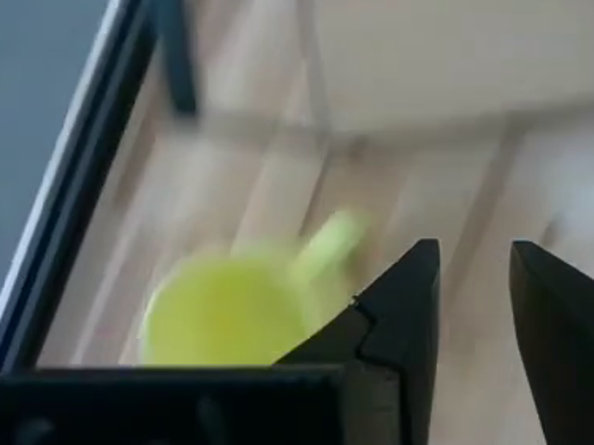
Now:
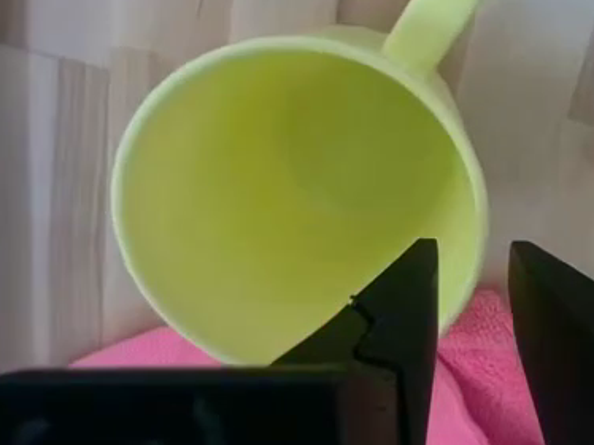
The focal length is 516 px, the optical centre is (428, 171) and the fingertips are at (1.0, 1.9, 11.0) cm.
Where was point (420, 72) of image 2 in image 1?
[307, 284]
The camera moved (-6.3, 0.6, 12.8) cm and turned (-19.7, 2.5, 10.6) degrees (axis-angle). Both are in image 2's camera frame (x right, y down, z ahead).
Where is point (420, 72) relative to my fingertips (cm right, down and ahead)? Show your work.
In image 1: (307, 284)
Lens distortion: small
With the camera's turn undone = (307, 284) rotated by (19.7, -2.5, -10.6) degrees = (292, 128)
Disparity in x = 292 − 420 = -128 px
Pixels from centre = 292 − 428 = -136 px
Depth = (focal length × move right − pixels from centre × move ahead) / disparity = (516 × (-6.3) − (-136) × 12.8) / (-128) = (-3250.8 − (-1740.8)) / (-128) = -1510 / (-128) = 11.8 cm
Right of the camera = (x − centre x) × depth / focal length = (420 − 428) × 11.8 / 516 = -0.2 cm
Down from the camera = (y − centre y) × depth / focal length = (72 − 171) × 11.8 / 516 = -2.3 cm
From the fingertips = (right, down, depth) − fingertips = (-0.2, -2.3, 11.8) − (1.0, 1.9, 11.0) = (-1.2, -4.2, 0.8) cm
Would the fingertips close on that exact spot? no
